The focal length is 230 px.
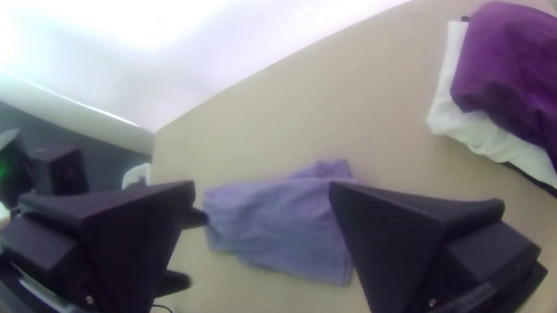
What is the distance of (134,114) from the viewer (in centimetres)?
95.9

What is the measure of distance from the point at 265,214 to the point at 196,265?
267 mm

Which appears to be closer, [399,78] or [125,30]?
[399,78]

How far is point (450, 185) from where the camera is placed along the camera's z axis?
24.0 cm

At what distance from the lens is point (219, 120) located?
566 mm

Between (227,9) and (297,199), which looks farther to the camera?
(227,9)

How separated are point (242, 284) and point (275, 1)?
607mm

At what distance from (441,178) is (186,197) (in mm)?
295

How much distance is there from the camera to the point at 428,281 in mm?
48

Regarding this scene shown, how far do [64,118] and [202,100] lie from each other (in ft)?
3.37

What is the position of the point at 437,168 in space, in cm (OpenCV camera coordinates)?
(20.9, 2.2, 25.5)

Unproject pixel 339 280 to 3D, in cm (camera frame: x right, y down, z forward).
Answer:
(9.1, 18.5, 30.1)

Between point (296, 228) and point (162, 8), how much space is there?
56.0 centimetres

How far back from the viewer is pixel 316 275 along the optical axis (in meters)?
0.33

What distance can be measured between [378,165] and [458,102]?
0.15 m

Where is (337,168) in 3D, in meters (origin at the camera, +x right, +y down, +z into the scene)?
(0.089, 0.020, 0.345)

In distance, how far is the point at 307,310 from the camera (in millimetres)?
317

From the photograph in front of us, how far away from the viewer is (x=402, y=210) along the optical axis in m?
0.06

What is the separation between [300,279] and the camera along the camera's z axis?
0.34 m

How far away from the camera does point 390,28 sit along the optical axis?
325mm

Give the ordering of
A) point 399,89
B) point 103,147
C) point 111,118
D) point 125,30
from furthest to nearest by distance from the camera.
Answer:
point 103,147 > point 111,118 > point 125,30 > point 399,89

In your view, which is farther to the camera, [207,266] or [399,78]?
[207,266]

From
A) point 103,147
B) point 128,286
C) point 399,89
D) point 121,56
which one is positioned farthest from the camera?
point 103,147
